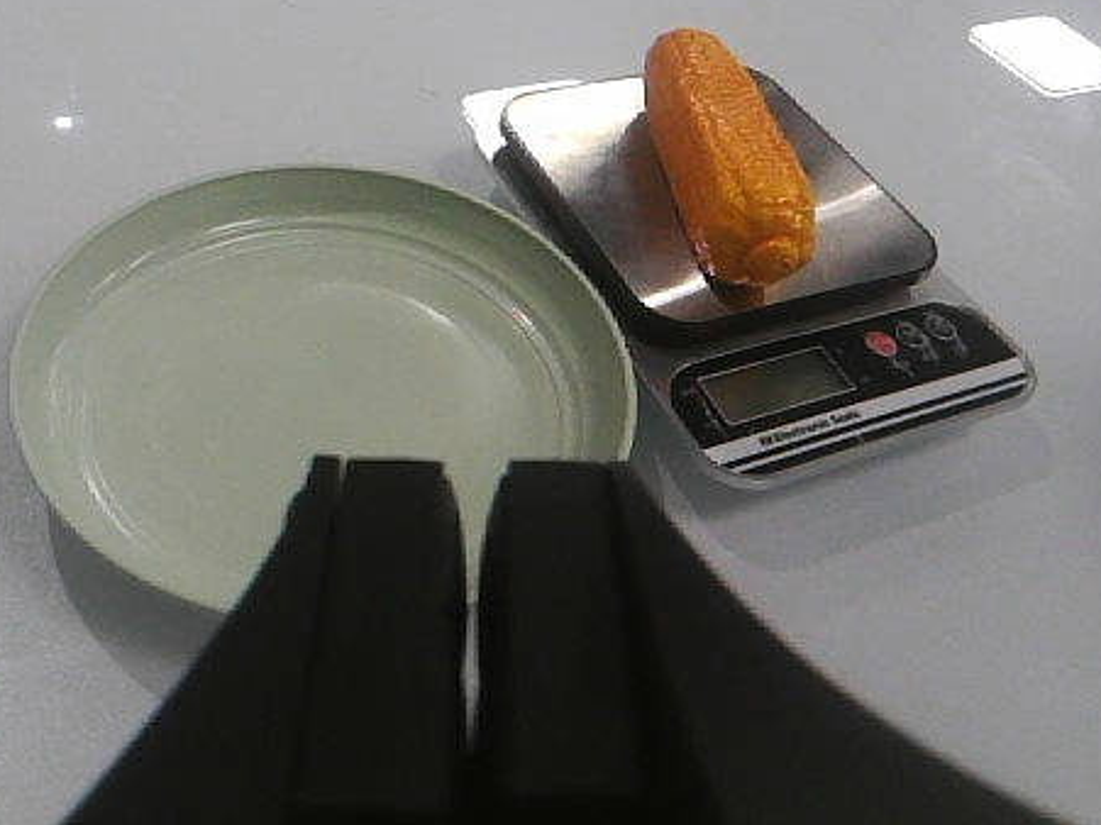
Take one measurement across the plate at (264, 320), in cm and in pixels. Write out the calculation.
Actual size ~ 19.5 cm
Edges: (16, 424), (616, 328)
Size in the image = sqrt((616 - 16)**2 + (424 - 328)**2) = 608 px
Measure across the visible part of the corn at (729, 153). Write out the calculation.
Actual size ~ 4.3 cm
Edges: (668, 177), (782, 134)
Size in the image = sqrt((782 - 668)**2 + (177 - 134)**2) = 122 px
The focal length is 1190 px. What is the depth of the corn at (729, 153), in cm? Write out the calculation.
Depth = focal length * actual size / size in the image = 1190 * 4.3 / 122 = 41.9 cm
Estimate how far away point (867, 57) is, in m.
0.645
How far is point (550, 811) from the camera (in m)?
0.078
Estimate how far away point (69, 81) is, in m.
0.531
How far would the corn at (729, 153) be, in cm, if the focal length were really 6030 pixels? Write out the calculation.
Depth = focal length * actual size / size in the image = 6030 * 4.3 / 122 = 212.5 cm
